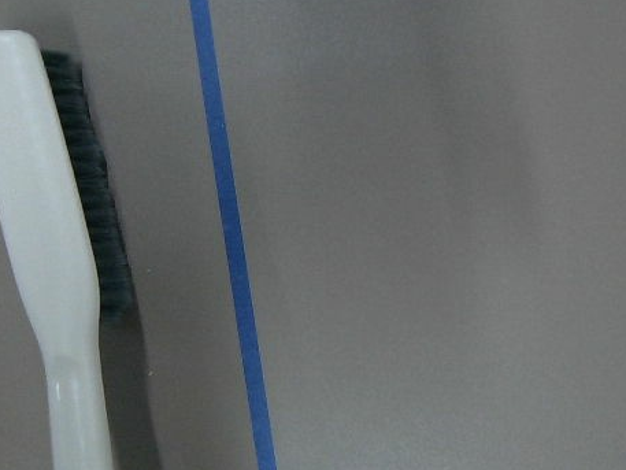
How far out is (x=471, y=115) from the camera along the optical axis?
0.339m

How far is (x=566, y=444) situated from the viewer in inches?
13.03

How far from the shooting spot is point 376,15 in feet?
1.132

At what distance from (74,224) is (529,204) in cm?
23.0

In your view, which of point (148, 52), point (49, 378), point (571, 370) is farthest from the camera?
point (148, 52)

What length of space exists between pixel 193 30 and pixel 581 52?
0.210 metres

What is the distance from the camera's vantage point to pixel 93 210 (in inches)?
13.37

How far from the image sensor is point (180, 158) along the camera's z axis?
352 millimetres

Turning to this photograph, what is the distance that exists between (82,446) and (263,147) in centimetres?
17.2

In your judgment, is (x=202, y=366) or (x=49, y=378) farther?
(x=202, y=366)

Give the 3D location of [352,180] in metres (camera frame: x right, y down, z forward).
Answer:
(0.022, -0.030, 0.344)

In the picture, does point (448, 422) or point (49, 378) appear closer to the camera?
point (49, 378)

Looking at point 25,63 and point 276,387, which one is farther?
point 276,387

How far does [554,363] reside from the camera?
33.3cm

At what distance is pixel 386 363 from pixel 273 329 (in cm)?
6.5

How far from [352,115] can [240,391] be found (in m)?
0.162

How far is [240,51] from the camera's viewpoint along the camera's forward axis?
1.151ft

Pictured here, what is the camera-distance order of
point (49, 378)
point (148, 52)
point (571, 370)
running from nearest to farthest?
point (49, 378) < point (571, 370) < point (148, 52)

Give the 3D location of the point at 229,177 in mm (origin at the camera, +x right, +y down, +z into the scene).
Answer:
(-45, -31, 350)

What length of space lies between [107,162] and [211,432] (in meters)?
0.159

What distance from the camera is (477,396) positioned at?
33.6 centimetres

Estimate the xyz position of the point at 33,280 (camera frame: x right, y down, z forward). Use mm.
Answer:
(-128, 21, 298)

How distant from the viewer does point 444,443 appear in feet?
1.105
